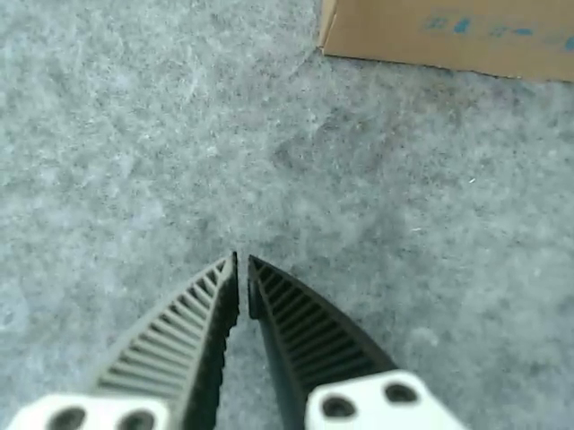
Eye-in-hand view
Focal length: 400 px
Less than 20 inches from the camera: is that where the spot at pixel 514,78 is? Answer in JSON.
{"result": true}
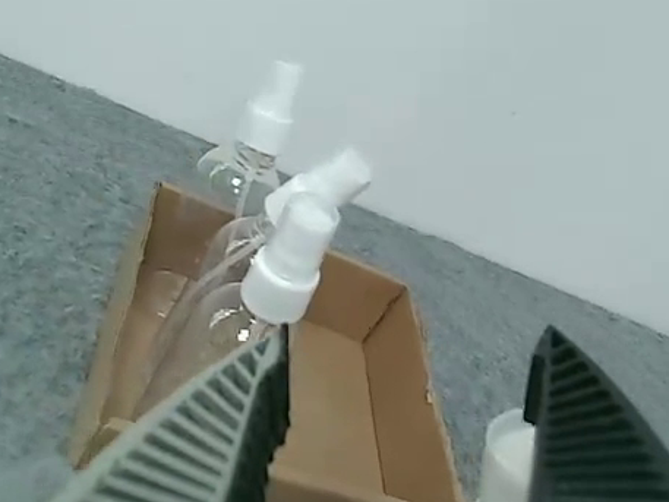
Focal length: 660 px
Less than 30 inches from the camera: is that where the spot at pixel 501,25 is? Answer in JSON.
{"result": true}
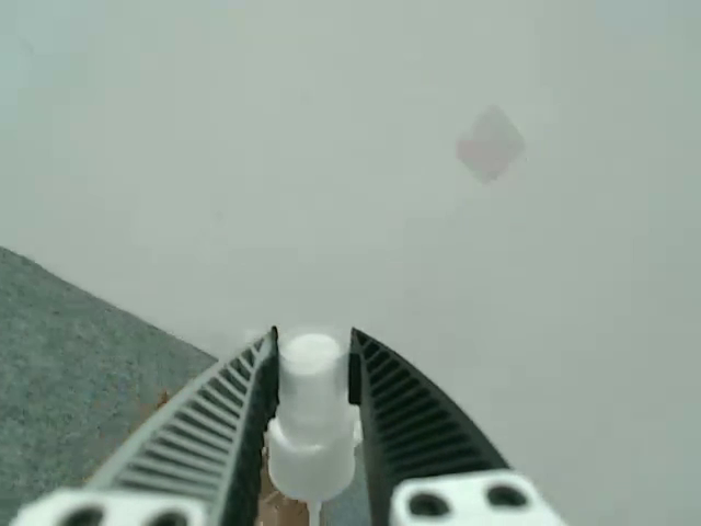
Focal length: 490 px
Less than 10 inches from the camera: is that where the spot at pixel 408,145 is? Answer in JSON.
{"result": false}
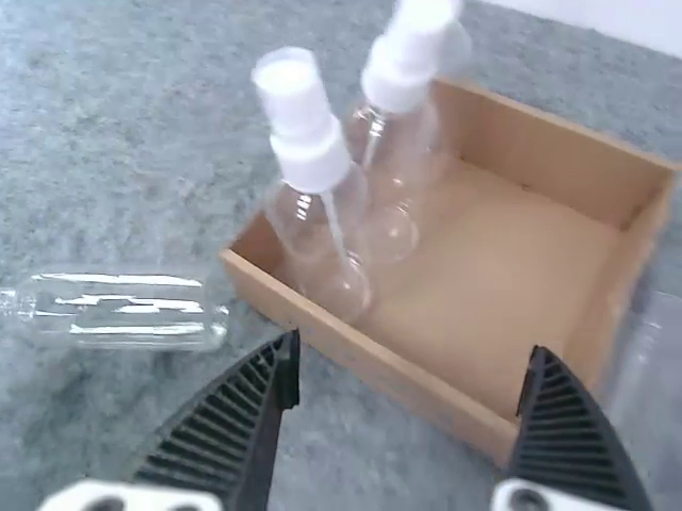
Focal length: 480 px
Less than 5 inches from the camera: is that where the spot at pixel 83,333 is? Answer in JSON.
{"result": false}
